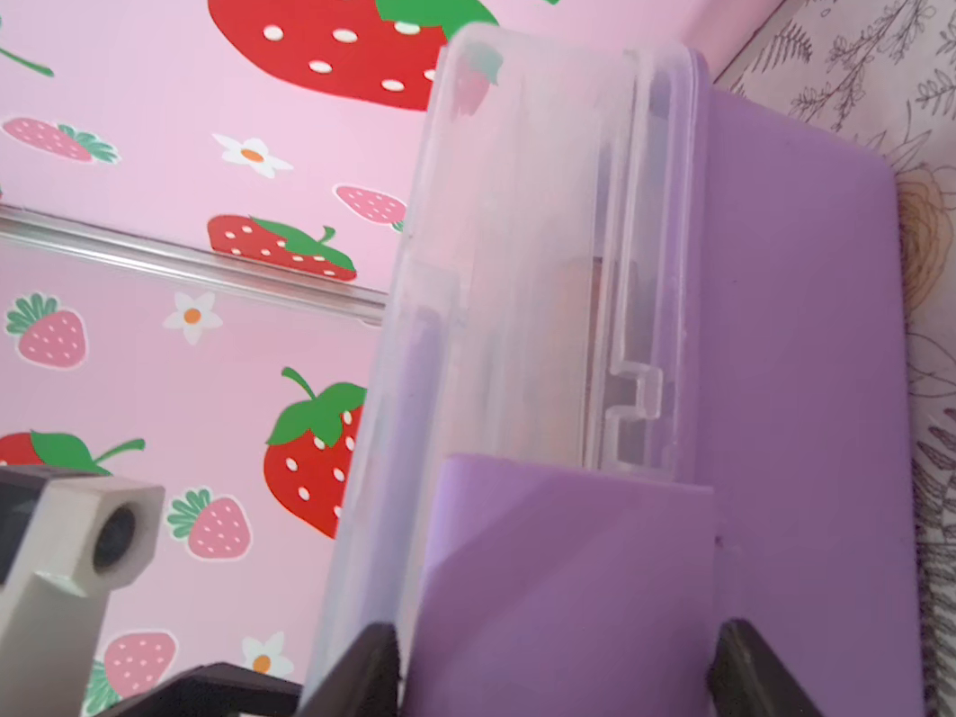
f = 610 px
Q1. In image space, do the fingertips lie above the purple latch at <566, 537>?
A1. no

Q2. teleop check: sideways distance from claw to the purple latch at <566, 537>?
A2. right: 0.2cm

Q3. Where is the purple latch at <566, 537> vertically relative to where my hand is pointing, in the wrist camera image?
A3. up: 1.5cm

